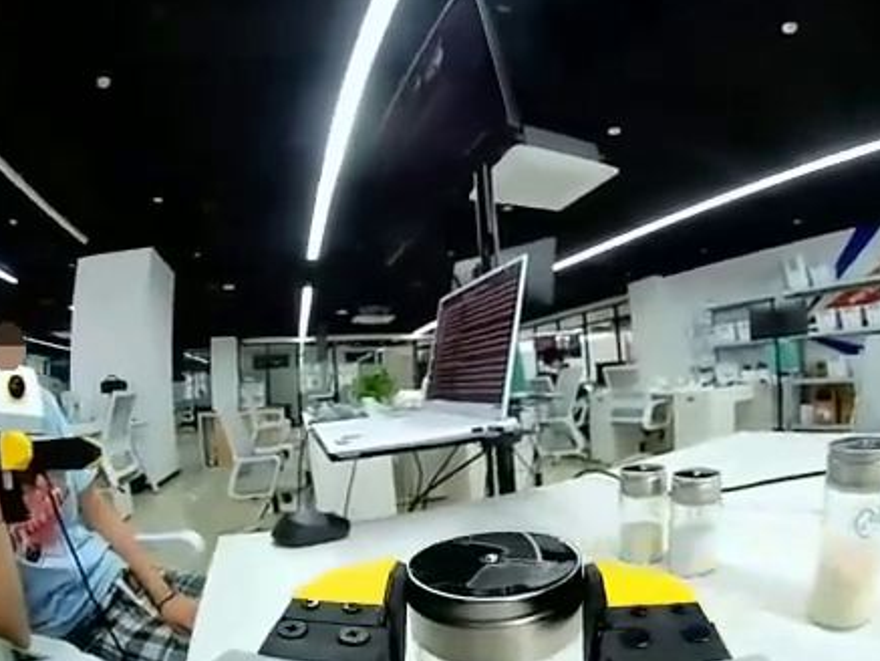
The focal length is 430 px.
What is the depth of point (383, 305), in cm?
535.8
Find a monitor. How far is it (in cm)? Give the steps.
Pixel: (476, 333)
Endpoints: (466, 403), (483, 275)
Size in pixels = √((483 − 466)² + (403 − 275)²) = 129 px
Actual size ≈ 22.6 cm
Depth = focal length × actual size / size in pixels = 430 × 22.6 / 129 = 75.3 cm
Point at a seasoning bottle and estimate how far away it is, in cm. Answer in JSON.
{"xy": [848, 496], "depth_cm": 18.1}
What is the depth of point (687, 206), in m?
3.640
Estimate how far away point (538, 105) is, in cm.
263.5
